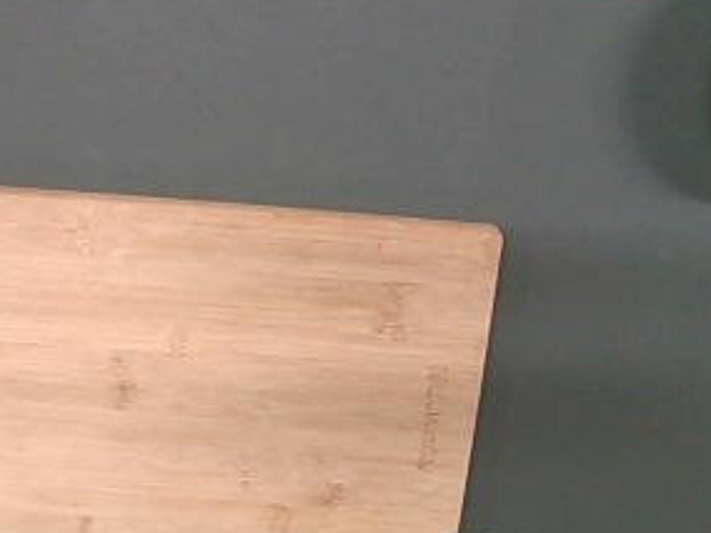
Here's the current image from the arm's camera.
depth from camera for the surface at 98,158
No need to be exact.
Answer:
About 0.54 meters.
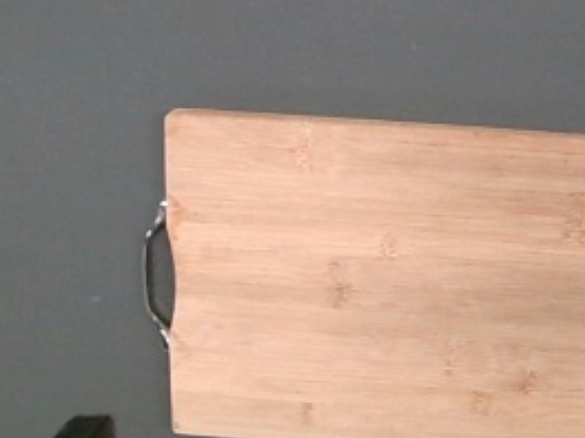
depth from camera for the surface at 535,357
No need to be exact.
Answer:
About 0.58 meters.
